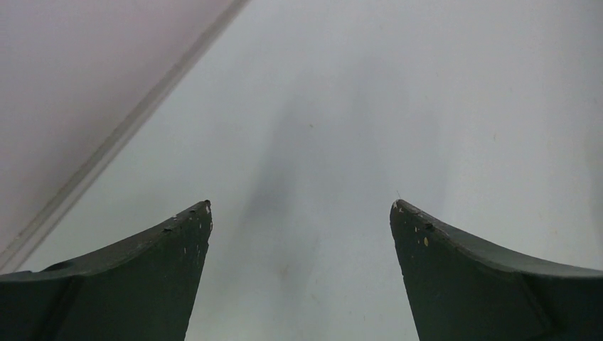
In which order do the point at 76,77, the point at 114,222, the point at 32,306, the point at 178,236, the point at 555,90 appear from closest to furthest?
the point at 32,306
the point at 178,236
the point at 114,222
the point at 76,77
the point at 555,90

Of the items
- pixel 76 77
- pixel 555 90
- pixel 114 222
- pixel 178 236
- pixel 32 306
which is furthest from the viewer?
pixel 555 90

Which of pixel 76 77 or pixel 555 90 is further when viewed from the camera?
pixel 555 90

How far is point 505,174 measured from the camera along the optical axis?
0.247 m

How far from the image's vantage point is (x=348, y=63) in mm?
317

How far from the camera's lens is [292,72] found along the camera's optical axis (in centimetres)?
31.0

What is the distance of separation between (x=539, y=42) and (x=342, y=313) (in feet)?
1.181

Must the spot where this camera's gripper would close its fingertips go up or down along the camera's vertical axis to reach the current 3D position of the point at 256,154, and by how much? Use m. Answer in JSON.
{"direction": "up", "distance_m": 0.033}

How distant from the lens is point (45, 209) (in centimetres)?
24.2

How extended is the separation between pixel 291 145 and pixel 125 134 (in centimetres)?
15.4

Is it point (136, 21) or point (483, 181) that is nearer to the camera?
point (483, 181)

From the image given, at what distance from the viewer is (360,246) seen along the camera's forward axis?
216mm

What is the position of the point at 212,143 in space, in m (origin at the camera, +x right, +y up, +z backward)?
(-0.079, 0.024, -0.265)

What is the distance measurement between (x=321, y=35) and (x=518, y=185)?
0.245m

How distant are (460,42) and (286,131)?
0.226m

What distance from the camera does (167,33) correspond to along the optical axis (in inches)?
13.32

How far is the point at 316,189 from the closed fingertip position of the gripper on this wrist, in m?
0.092

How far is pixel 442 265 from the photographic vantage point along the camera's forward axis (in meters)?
0.094

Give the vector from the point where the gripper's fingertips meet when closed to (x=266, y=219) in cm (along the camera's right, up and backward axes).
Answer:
(-2.6, -1.7, -7.8)

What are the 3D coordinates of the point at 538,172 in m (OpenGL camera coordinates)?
(0.192, -0.001, -0.248)

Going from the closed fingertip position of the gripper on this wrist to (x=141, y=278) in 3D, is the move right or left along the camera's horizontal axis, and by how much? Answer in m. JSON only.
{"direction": "left", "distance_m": 0.044}

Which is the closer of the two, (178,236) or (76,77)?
(178,236)

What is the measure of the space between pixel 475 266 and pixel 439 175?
184 millimetres

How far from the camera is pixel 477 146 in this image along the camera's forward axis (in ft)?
0.858

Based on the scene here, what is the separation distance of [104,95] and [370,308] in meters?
0.302

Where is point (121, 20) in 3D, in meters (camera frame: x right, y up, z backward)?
(-0.171, 0.141, -0.286)

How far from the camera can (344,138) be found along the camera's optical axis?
0.875 ft
